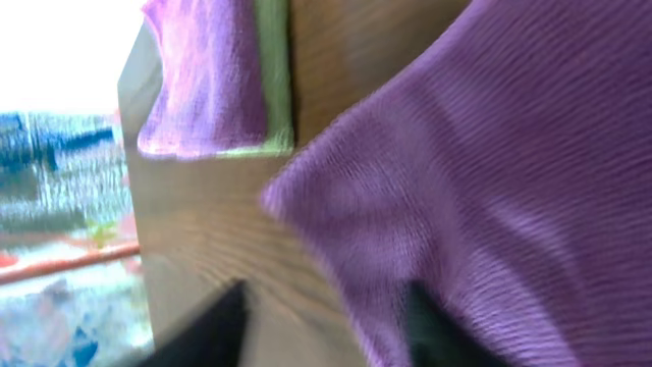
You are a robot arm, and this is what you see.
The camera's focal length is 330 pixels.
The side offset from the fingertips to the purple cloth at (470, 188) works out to 4.9 centimetres right.
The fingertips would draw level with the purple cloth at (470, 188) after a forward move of 2.8 centimetres.
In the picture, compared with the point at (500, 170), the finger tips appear lower.
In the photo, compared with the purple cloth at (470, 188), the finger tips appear lower.
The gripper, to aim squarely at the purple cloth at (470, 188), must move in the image up.
